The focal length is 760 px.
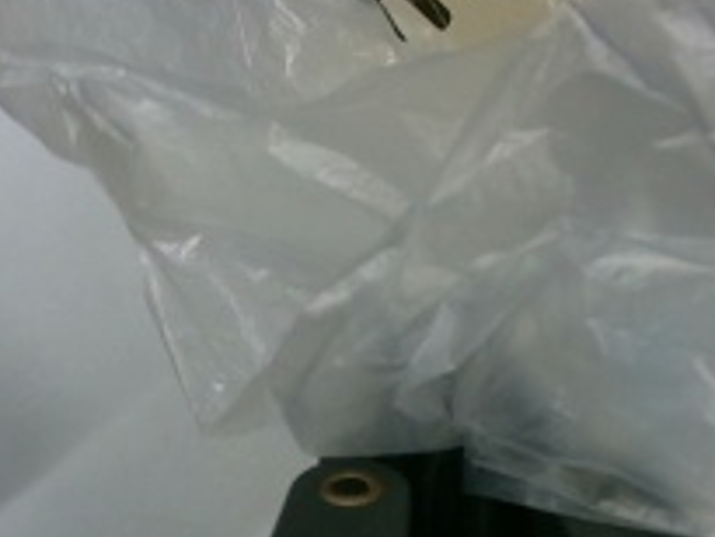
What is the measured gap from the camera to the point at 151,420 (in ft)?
0.693

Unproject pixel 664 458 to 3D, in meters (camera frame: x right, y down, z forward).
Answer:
(0.031, 0.019, 0.075)

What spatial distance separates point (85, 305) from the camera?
236 mm

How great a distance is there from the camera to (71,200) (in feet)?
0.866

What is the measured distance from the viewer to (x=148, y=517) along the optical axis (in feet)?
0.636

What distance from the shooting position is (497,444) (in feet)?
0.258

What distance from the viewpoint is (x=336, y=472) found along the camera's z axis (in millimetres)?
76

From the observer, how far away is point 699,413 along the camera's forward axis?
2.95 inches

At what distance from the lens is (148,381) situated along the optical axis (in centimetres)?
21.9

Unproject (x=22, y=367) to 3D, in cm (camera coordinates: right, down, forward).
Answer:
(-9.9, 2.9, 22.2)

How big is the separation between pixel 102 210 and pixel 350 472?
207mm

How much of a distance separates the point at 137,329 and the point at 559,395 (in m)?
0.176

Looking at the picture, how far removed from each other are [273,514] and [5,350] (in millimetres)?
98

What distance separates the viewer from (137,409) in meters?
0.213

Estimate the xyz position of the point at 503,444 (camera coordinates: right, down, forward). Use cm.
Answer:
(1.5, 1.9, 7.9)

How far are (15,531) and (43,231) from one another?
10.4cm
